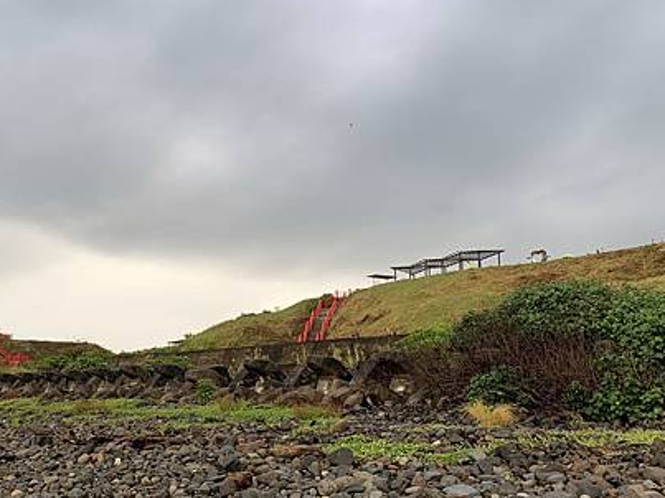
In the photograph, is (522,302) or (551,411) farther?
(522,302)

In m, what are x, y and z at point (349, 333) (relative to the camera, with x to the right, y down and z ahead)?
(0.58, 3.17, 25.81)

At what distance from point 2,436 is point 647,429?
27.3ft

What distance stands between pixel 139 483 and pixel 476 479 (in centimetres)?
269

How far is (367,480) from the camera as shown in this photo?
16.1 feet

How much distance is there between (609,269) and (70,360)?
19.0m

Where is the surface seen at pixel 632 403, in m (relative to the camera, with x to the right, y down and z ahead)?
(3.63, 1.87, 8.75)

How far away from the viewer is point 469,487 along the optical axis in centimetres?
470

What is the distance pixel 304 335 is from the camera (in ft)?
89.9

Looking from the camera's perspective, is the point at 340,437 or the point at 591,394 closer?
the point at 340,437

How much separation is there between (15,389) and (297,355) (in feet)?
25.1

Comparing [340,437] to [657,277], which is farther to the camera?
[657,277]

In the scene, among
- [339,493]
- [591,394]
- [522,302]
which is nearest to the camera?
[339,493]

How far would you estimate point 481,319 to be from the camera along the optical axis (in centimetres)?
1141

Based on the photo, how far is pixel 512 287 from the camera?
24.9m

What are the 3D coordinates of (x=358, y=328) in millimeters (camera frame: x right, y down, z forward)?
(937, 2956, 25581)

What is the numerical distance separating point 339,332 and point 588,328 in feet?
56.4

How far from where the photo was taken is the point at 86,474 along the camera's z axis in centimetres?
605

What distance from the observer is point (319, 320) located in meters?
29.2

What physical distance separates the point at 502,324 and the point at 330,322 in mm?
17956

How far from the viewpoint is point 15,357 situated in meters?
25.9

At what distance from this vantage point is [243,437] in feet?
24.8

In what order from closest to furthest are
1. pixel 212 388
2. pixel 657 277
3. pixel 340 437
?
pixel 340 437 < pixel 212 388 < pixel 657 277
